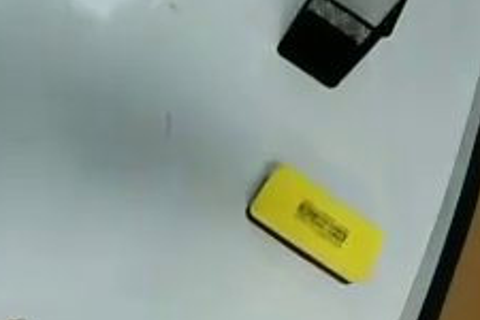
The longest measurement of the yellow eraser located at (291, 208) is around 11 cm.
